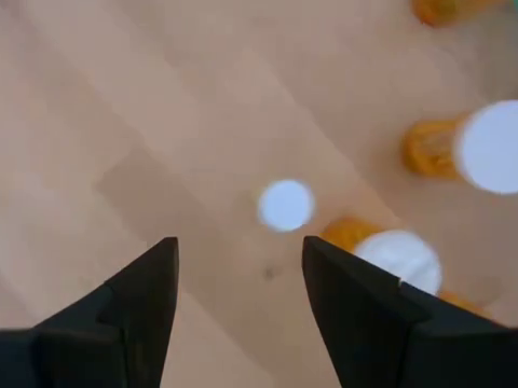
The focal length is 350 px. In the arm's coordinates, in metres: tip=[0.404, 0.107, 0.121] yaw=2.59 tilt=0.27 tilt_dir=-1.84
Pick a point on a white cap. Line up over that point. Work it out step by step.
White cap: at (507, 140)
Going straight down, the gripper lands at: (247, 203)
Gap right in the image ~ 0.125 m
Gap up in the image ~ 0.041 m
Image right, in the arm's axes = (cos(yaw), sin(yaw)) = (cos(2.59), sin(2.59)) = (-0.852, 0.524)
Image up, in the arm's axes = (-sin(yaw), cos(yaw)) = (-0.524, -0.852)
Move = gap right * image right + gap up * image up = 0.125 * (-0.852, 0.524) + 0.041 * (-0.524, -0.852) = (-0.128, 0.031) m
Target = tip + move = (0.404, 0.107) + (-0.128, 0.031) = (0.276, 0.138) m
Distance to move = sqrt((-0.128)**2 + 0.031**2) = 0.132 m
Already lined up (within 0.02 m)? 0.132 >= 0.02, so no
